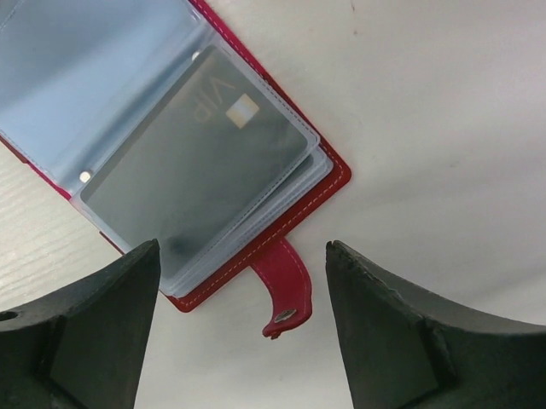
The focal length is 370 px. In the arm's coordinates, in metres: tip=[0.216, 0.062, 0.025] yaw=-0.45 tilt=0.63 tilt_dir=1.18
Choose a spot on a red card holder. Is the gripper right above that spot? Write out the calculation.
Red card holder: at (269, 255)
Where the gripper would land: (243, 238)
Error right in the picture ≈ 0.011 m
Error up in the picture ≈ -0.010 m
Picture right, in the arm's axes = (cos(yaw), sin(yaw)) = (cos(-0.45), sin(-0.45)) = (0.900, -0.435)
Picture up, in the arm's axes = (-sin(yaw), cos(yaw)) = (0.435, 0.900)
Move = error right × picture right + error up × picture up = 0.011 × (0.900, -0.435) + (-0.010) × (0.435, 0.900) = (0.006, -0.014) m
New position = tip + move = (0.216, 0.062) + (0.006, -0.014) = (0.222, 0.048) m
Distance to move = √(0.006² + (-0.014)²) = 0.015 m
Lined up (within 0.02 m)? 0.015 < 0.02, so yes
